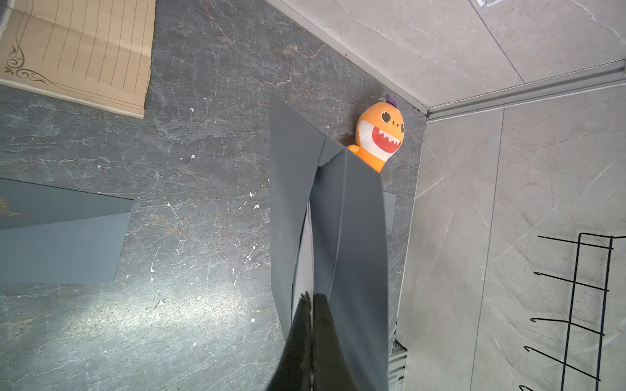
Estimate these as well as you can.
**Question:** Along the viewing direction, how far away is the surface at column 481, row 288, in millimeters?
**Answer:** ~578 mm

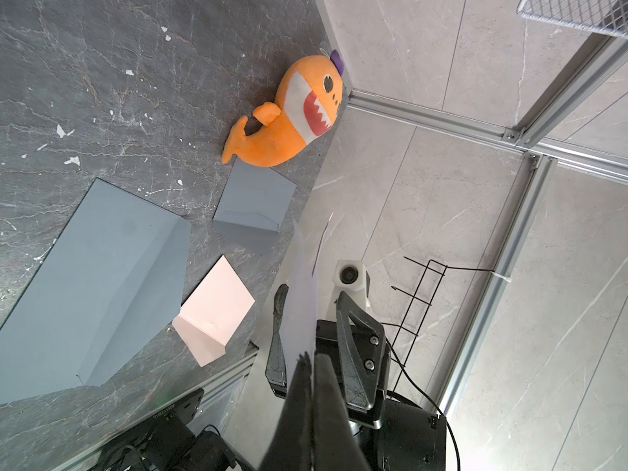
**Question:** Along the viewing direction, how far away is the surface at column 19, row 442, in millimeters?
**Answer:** ~285 mm

